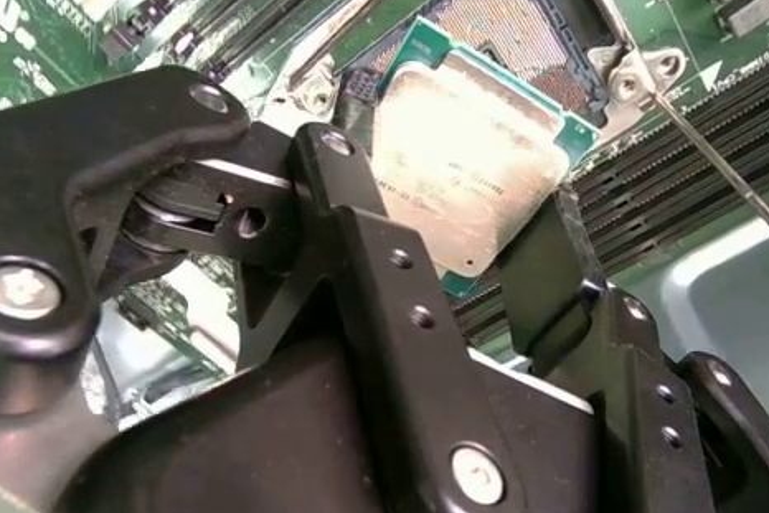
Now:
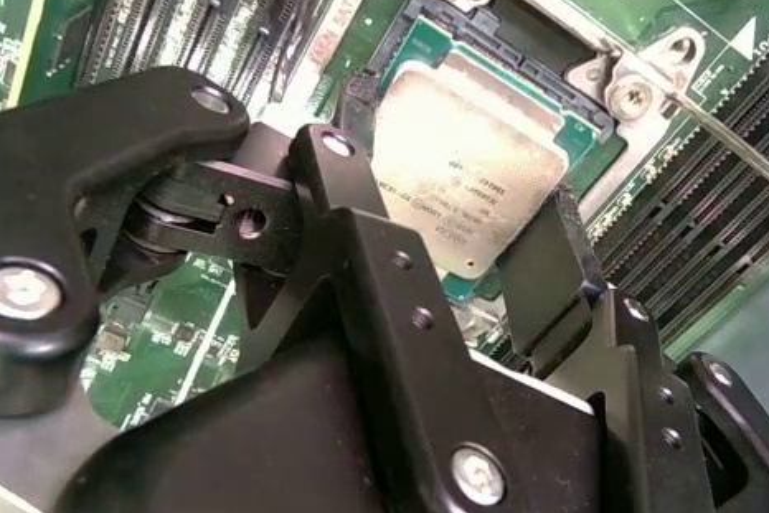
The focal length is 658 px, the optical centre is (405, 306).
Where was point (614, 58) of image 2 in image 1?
[625, 50]
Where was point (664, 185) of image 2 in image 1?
[620, 162]
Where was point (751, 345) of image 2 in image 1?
hidden
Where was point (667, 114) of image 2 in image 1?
[643, 108]
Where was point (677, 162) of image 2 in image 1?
[634, 149]
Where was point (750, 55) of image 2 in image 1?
[709, 87]
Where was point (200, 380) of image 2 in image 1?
hidden
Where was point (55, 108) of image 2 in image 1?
on the gripper
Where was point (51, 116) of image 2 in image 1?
on the gripper
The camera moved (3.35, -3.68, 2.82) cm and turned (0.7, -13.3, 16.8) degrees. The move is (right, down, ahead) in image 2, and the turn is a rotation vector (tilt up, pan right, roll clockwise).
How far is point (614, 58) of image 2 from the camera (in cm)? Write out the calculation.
In image 1: (625, 50)
Lens distortion: small
With the camera's turn undone = (625, 50) rotated by (-0.7, 13.3, -16.8) degrees = (713, -46)
Parallax in y = -46 - 58 = -104 px
Pixels from centre = -46 - 306 = -352 px
Depth = (focal length * move down - pixels from centre * move ahead) / parallax = (658 * (-3.68) - (-352) * 2.82) / (-104) = (-2421.44 - (-992.64)) / (-104) = -1428.8 / (-104) = 13.7 cm
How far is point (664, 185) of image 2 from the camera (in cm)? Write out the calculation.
In image 1: (620, 162)
Lens distortion: small
With the camera's turn undone = (620, 162) rotated by (-0.7, 13.3, -16.8) degrees = (745, 71)
Parallax in y = 71 - 185 = -114 px
Pixels from centre = 71 - 306 = -235 px
Depth = (focal length * move down - pixels from centre * move ahead) / parallax = (658 * (-3.68) - (-235) * 2.82) / (-114) = (-2421.44 - (-662.7)) / (-114) = -1758.74 / (-114) = 15.4 cm
